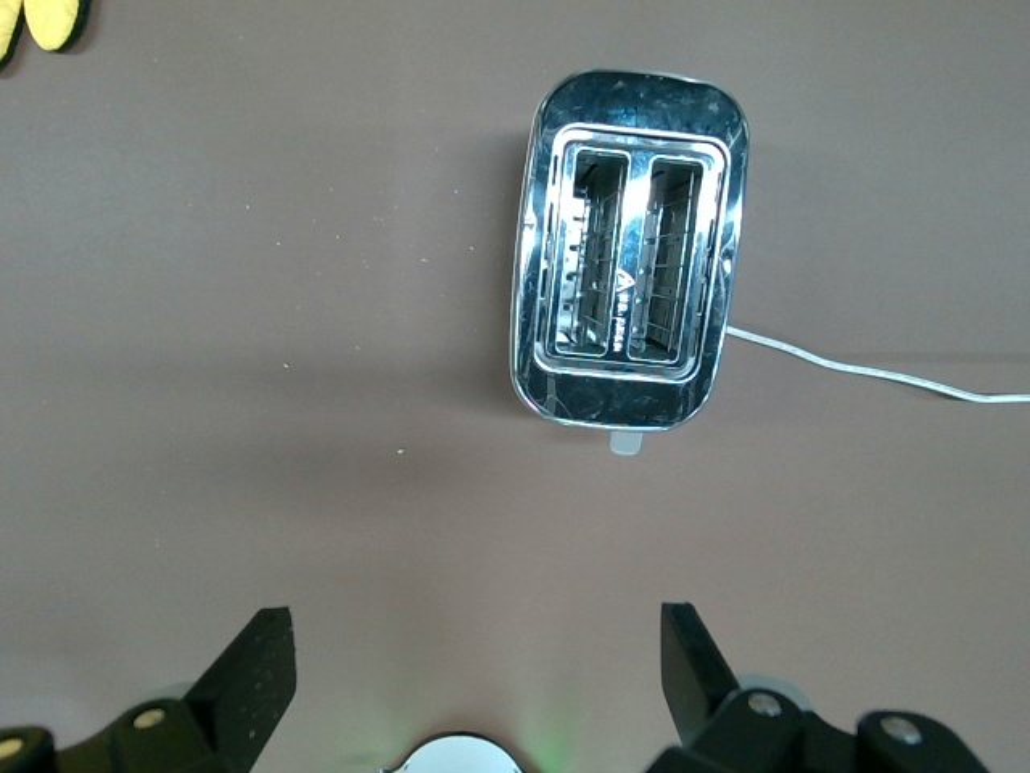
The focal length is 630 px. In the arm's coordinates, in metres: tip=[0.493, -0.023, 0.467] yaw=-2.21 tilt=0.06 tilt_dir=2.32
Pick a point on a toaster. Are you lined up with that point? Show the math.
Toaster: at (630, 314)
Where the gripper would land: (508, 367)
Gap right in the image ~ 0.088 m
Gap up in the image ~ 0.062 m
Image right, in the arm's axes = (cos(yaw), sin(yaw)) = (cos(-2.21), sin(-2.21)) = (-0.597, -0.803)
Image up, in the arm's axes = (-sin(yaw), cos(yaw)) = (0.803, -0.597)
Move = gap right * image right + gap up * image up = 0.088 * (-0.597, -0.803) + 0.062 * (0.803, -0.597) = (-0.003, -0.108) m
Goal = tip + move = (0.493, -0.023) + (-0.003, -0.108) = (0.490, -0.131) m
Distance to move = sqrt((-0.003)**2 + (-0.108)**2) = 0.108 m
Lined up (within 0.02 m)? 0.108 >= 0.02, so no
